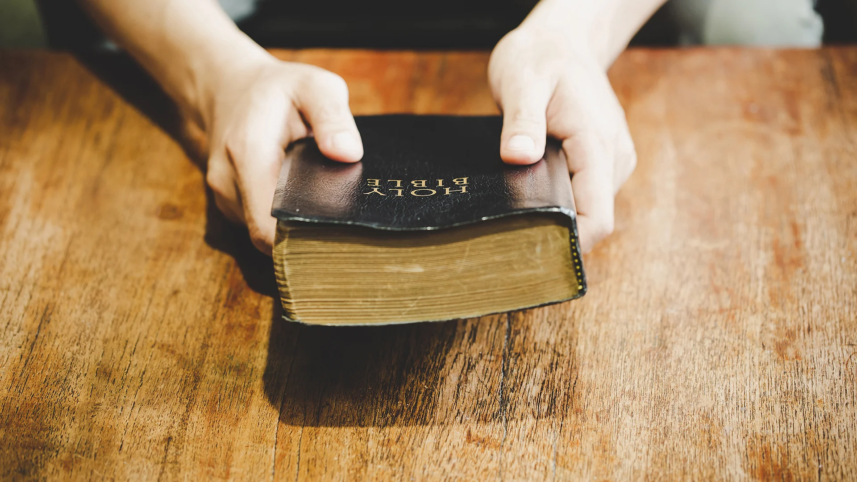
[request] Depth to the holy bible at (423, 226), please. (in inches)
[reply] around 12.8in
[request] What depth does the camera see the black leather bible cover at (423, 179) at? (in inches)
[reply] around 14.4in
